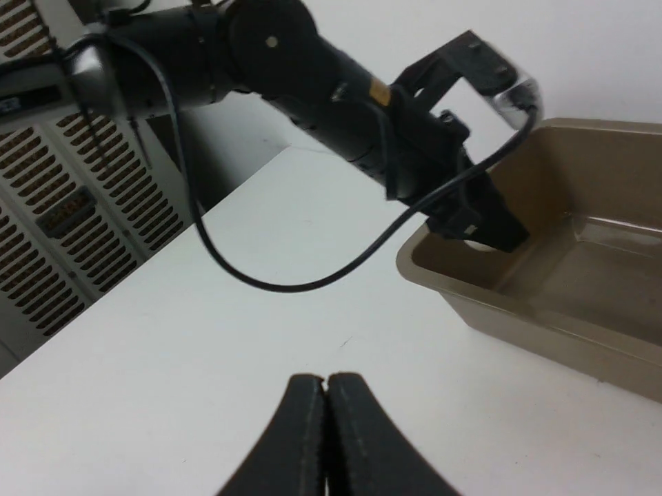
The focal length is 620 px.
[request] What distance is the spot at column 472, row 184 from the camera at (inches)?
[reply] 16.7 inches
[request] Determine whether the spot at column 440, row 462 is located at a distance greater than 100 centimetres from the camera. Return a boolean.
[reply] false
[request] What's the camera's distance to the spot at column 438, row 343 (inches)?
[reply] 21.9 inches
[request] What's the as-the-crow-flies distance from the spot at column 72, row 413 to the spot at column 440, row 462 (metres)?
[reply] 0.420 metres
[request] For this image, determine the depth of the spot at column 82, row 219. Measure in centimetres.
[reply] 111.3 centimetres
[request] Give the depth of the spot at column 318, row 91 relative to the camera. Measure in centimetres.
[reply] 34.7 centimetres
